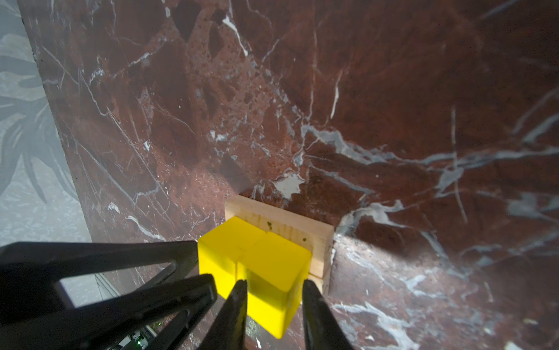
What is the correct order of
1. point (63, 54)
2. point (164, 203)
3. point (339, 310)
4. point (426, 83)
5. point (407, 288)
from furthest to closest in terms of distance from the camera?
point (63, 54) → point (164, 203) → point (339, 310) → point (407, 288) → point (426, 83)

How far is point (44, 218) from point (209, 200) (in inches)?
23.09

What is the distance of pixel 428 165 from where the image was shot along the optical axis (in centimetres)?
8.3

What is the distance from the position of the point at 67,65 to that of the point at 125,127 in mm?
168

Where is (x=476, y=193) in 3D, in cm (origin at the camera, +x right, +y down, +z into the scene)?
(8.0, 0.6, 7.7)

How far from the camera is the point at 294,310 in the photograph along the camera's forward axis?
3.91 inches

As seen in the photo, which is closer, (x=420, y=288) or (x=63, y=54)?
(x=420, y=288)

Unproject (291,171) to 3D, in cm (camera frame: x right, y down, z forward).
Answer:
(1.2, -0.2, 12.1)

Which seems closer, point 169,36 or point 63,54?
point 169,36

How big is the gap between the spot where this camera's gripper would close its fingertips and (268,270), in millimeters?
8

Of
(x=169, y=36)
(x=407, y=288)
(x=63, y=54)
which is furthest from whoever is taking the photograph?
(x=63, y=54)

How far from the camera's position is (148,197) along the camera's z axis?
242 millimetres

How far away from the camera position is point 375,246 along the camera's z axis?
10.4cm

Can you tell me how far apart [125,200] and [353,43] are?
33.7cm

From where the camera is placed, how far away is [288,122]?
0.114 meters

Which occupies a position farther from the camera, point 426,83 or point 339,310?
point 339,310

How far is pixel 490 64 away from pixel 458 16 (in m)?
0.019

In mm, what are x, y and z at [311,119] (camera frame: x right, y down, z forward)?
(21, -29, 106)

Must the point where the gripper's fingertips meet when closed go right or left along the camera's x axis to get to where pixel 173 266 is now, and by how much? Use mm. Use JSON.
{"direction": "left", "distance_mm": 58}

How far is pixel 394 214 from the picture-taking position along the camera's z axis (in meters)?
0.095

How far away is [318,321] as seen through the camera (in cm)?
6.8

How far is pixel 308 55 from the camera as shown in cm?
9.9

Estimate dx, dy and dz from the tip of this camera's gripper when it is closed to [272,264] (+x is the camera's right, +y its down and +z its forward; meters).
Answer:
(0.001, -0.009, 0.004)

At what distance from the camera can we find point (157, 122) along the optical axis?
190 millimetres

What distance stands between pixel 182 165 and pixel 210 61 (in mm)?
91

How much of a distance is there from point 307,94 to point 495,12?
0.068 m

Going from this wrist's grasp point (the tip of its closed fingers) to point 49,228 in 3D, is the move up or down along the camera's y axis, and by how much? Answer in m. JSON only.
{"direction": "down", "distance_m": 0.070}
